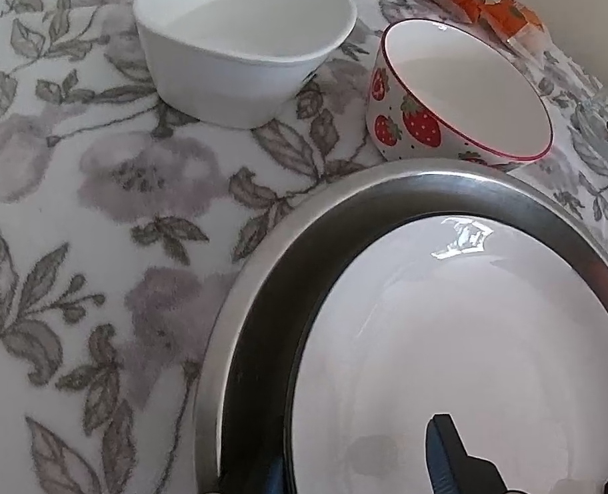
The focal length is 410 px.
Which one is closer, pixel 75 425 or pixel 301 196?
pixel 75 425

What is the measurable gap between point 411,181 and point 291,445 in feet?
0.356

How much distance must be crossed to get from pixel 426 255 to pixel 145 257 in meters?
0.122

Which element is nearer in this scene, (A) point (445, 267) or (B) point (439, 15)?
(A) point (445, 267)

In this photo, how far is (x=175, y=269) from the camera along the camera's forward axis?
17.9 centimetres

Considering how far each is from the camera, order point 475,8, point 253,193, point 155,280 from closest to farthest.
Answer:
point 155,280
point 253,193
point 475,8

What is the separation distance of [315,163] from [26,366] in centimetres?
17.7

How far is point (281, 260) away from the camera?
0.128 m

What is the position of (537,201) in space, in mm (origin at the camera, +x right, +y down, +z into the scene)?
(109, -26, 171)

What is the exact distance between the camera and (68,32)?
0.756 feet

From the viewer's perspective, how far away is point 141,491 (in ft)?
0.439

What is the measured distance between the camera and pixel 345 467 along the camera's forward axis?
122 mm

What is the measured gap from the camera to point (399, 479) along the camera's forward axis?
0.128m

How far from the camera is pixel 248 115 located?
0.210 metres

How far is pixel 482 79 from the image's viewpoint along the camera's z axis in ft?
0.799

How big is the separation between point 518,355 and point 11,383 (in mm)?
228

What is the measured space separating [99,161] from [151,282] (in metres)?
0.076

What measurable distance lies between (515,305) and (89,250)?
0.197 meters

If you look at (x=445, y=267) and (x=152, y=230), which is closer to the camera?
(x=445, y=267)

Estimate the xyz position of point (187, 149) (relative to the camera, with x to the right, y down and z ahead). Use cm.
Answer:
(-6.2, -5.3, 20.9)

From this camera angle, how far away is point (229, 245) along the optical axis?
19.1 cm

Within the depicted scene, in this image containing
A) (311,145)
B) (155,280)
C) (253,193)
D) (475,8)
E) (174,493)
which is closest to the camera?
(174,493)

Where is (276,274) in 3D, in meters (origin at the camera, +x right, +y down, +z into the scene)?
(-0.009, 0.008, 0.127)
